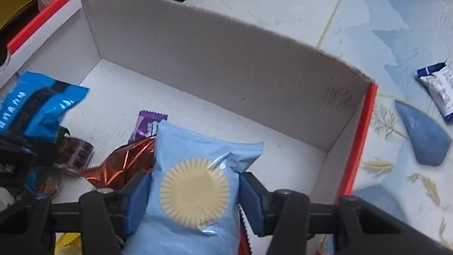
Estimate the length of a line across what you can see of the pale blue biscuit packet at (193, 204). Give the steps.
Real span ~ 4.2 cm
Opposite edges: (150, 194), (239, 215)
Span in pixels = sqrt((239 - 150)**2 + (215 - 194)**2) = 91 px
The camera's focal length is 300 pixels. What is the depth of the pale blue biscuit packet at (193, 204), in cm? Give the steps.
Depth = focal length * real span / span in pixels = 300 * 4.2 / 91 = 13.8 cm
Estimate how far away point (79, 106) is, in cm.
30.9
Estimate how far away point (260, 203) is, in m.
0.100
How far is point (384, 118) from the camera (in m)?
0.282
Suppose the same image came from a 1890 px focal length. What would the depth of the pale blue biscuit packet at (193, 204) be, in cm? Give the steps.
Depth = focal length * real span / span in pixels = 1890 * 4.2 / 91 = 87.2 cm
